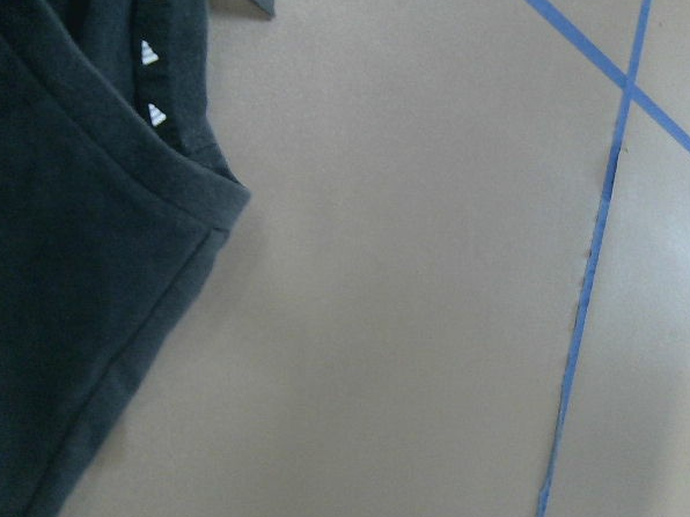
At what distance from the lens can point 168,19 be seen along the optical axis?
0.17 metres

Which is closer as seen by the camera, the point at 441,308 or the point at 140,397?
the point at 140,397

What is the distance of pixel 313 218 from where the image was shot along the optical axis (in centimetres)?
21.2

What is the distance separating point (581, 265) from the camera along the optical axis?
1.058 ft

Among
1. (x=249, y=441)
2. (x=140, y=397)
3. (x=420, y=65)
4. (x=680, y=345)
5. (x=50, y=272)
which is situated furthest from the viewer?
(x=680, y=345)

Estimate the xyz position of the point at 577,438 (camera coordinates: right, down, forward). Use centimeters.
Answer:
(14.3, 11.1, 32.8)

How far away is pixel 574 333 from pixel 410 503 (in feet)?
0.48

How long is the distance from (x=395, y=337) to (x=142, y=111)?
5.43 inches

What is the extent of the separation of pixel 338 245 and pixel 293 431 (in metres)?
0.08

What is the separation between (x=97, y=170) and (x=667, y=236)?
379mm

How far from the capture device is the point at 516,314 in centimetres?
28.8

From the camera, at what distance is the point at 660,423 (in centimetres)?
38.9

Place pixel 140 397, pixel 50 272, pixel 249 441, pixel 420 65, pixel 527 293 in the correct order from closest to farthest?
pixel 50 272
pixel 140 397
pixel 249 441
pixel 420 65
pixel 527 293

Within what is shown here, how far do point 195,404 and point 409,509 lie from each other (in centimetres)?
12.2

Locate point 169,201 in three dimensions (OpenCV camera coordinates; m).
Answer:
(-0.054, -0.017, 0.164)

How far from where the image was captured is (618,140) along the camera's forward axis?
1.116 feet

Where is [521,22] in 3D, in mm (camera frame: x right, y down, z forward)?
(92, -123, 281)

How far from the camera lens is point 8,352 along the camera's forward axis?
5.91 inches

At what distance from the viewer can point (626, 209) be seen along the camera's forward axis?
349 mm

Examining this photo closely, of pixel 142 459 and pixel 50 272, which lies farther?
pixel 142 459

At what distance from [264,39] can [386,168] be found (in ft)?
0.24

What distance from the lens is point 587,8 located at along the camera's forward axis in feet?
1.03

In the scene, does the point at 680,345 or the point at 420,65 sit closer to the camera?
the point at 420,65
